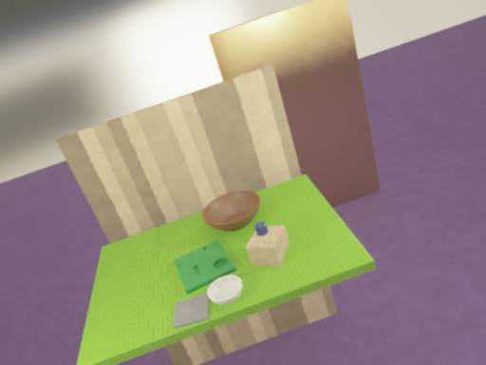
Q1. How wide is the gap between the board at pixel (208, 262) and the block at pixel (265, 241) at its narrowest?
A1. About 4.5 cm

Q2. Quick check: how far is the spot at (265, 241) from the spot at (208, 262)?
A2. About 19.2 cm

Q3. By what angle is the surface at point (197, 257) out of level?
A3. About 0 deg

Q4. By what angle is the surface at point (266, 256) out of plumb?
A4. About 0 deg

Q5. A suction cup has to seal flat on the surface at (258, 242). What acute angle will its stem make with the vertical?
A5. About 2 deg

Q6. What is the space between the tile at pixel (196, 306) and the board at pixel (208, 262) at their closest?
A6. About 2.3 cm

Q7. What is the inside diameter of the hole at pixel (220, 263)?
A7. About 4.4 cm

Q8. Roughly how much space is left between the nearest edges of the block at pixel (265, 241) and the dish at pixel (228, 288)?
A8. About 7.3 cm

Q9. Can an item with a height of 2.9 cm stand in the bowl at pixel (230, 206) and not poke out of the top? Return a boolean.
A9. True

